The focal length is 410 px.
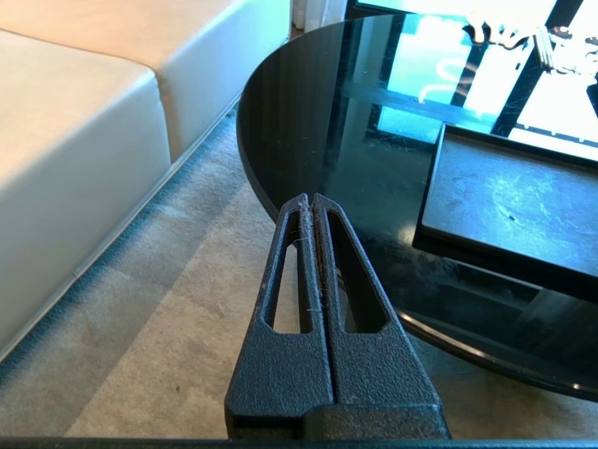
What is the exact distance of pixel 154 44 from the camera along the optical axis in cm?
93.0

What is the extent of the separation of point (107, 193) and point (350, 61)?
56.9 centimetres

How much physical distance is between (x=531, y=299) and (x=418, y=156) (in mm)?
267

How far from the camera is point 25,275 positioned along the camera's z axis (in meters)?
0.665

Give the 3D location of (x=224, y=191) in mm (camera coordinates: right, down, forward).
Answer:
(-224, -96, 1215)

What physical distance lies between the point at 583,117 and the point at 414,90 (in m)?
0.300

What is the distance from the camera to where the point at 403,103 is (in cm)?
75.2

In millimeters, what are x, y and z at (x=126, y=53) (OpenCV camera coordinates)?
(-384, -378, 890)

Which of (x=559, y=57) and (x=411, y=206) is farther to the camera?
(x=559, y=57)

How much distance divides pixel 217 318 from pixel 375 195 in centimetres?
52.0

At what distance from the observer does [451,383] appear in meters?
0.851

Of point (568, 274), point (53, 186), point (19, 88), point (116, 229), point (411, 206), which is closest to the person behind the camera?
point (568, 274)

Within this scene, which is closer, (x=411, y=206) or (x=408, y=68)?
(x=411, y=206)

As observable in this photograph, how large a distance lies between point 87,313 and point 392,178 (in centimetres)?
73.9

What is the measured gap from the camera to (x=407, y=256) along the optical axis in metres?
0.500

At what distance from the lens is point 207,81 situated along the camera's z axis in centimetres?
108.6

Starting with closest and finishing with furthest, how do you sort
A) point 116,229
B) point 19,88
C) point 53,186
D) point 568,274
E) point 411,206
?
point 568,274 < point 411,206 < point 53,186 < point 19,88 < point 116,229

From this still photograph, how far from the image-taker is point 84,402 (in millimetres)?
769

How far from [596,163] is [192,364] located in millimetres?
798

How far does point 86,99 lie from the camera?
2.427 ft

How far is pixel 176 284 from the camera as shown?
0.978m

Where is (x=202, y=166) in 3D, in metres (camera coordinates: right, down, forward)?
(-0.307, -0.183, 1.287)
